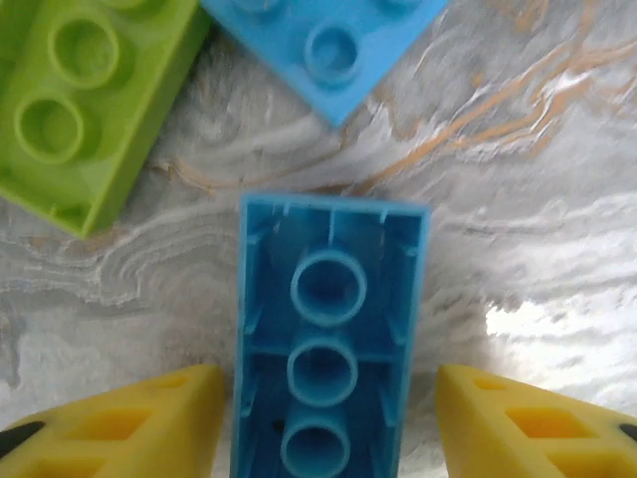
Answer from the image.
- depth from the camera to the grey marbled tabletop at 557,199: 88 mm
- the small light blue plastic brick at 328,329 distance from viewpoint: 73 mm
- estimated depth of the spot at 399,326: 71 mm
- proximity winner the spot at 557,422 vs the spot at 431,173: the spot at 557,422
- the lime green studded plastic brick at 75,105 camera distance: 73 mm
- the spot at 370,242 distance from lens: 83 mm
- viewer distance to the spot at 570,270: 90 mm
